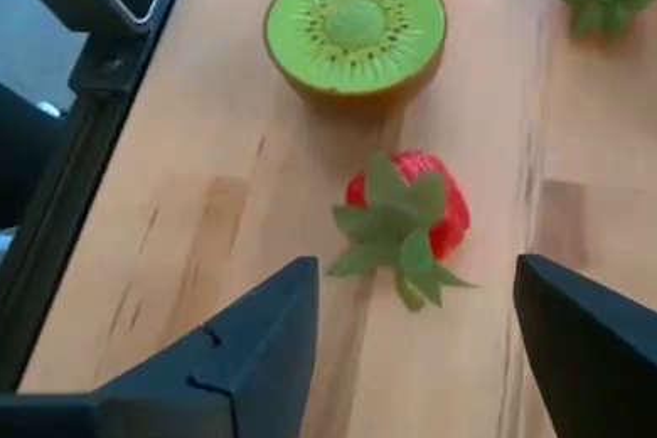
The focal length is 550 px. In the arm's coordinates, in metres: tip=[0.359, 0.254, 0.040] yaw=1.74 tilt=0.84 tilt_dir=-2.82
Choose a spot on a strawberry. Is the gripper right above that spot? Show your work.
Strawberry: at (403, 214)
Spot straight below the gripper: (439, 319)
Offset right in the image ≈ -0.006 m
Offset up in the image ≈ 0.019 m
Image right, in the arm's axes = (cos(yaw), sin(yaw)) = (cos(1.74), sin(1.74)) = (-0.168, 0.986)
Image up, in the arm's axes = (-sin(yaw), cos(yaw)) = (-0.986, -0.168)
Move = offset right · image right + offset up · image up = -0.006 · (-0.168, 0.986) + 0.019 · (-0.986, -0.168) = (-0.018, -0.009) m
Target = tip + move = (0.359, 0.254) + (-0.018, -0.009) = (0.341, 0.245) m
Distance to move = √((-0.018)² + (-0.009)²) = 0.02012 m
Lined up (within 0.02 m)? 0.02012 ≥ 0.02, so no
